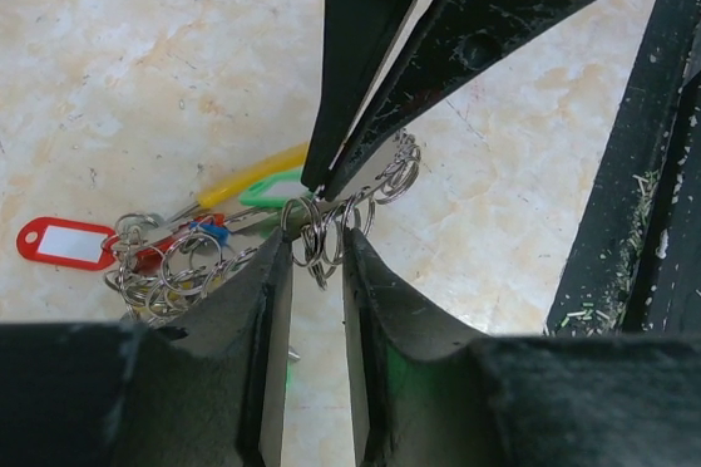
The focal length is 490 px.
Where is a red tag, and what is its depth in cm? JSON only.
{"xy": [50, 240], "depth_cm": 23.1}
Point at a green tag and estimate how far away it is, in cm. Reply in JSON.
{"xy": [279, 188], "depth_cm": 17.7}
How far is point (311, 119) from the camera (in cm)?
27.7
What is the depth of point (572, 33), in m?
0.327
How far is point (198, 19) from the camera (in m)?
0.304
